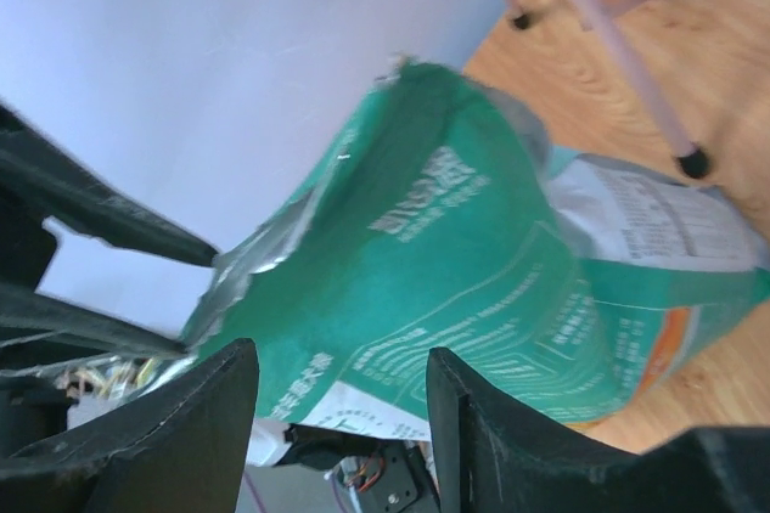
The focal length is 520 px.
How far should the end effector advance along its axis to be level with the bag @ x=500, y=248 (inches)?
Around 1.7 inches.
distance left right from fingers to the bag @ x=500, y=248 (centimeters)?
Right 5.3 centimeters.
